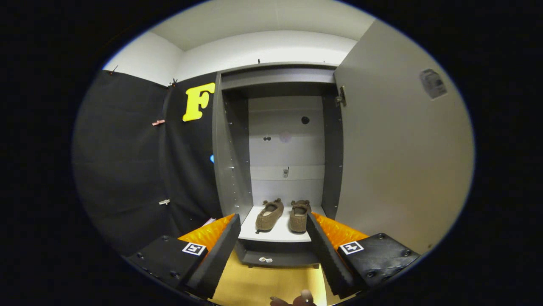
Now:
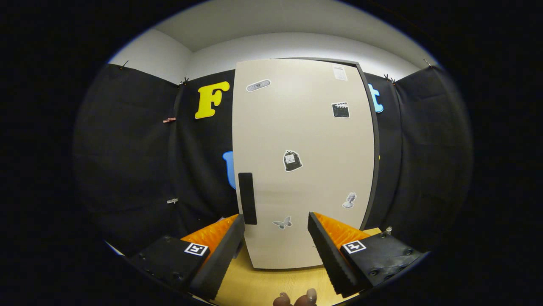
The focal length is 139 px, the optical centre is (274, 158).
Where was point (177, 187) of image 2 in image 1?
[169, 188]
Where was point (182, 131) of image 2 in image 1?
[171, 133]
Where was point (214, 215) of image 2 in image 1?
[204, 215]
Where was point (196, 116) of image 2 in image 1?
[184, 119]
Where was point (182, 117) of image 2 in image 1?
[170, 120]
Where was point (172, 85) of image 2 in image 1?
[161, 87]
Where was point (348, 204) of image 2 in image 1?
hidden
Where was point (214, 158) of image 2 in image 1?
[202, 159]
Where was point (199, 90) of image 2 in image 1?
[187, 92]
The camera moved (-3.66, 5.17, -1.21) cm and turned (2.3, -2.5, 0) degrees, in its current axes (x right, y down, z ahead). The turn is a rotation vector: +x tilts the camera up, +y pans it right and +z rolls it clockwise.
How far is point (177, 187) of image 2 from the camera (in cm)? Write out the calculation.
In image 1: (169, 188)
Lens distortion: too large to triangulate
Depth ≈ 83.5 cm
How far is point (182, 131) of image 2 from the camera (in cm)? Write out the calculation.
In image 1: (171, 133)
Lens distortion: too large to triangulate
Depth ≈ 84.6 cm
